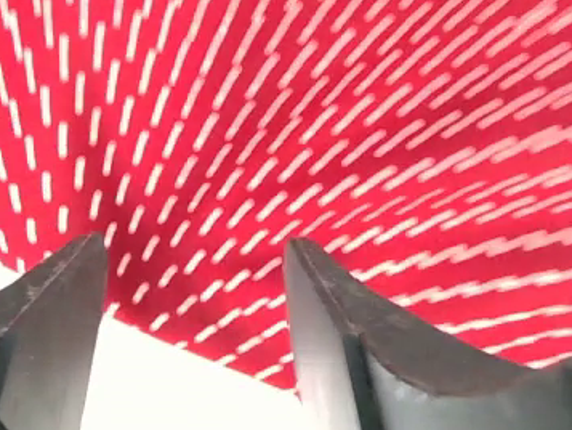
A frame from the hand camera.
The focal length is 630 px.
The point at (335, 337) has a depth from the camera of 10.1 cm.
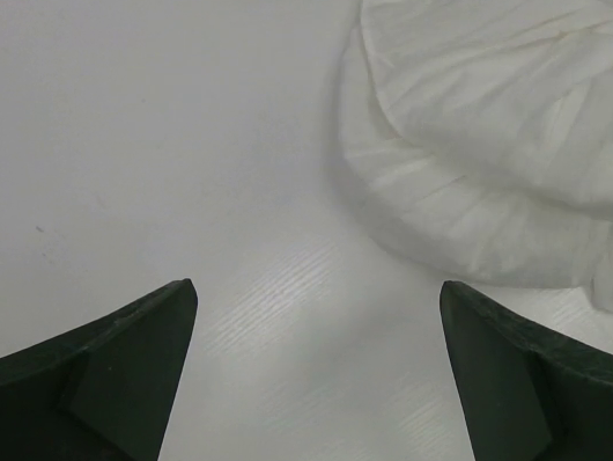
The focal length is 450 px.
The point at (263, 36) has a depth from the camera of 39.7 cm.
